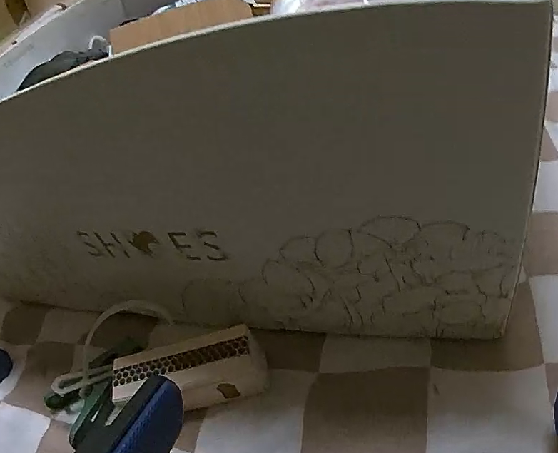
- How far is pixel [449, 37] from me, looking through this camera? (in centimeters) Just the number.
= 7.3
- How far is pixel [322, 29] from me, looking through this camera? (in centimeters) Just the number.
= 7.9
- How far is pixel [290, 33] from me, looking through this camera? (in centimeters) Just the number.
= 8.2
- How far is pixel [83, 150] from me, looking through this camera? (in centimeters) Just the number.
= 12.0
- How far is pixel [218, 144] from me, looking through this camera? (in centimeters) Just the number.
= 10.6
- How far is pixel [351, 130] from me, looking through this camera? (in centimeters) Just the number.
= 9.4
